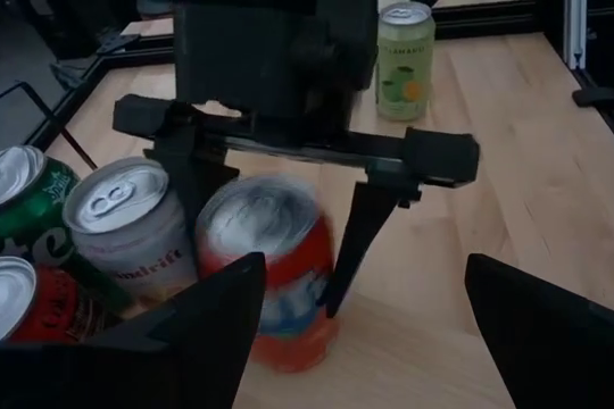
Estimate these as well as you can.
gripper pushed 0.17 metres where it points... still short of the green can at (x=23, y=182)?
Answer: no
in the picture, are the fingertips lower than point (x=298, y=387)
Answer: no
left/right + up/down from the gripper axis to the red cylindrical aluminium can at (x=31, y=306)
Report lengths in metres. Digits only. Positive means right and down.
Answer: (-0.142, 0.038)
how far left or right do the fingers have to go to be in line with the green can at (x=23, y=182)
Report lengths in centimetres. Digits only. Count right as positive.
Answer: -18.8
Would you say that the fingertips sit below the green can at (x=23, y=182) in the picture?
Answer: yes
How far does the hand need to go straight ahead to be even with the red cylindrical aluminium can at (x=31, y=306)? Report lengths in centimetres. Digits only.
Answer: 3.7
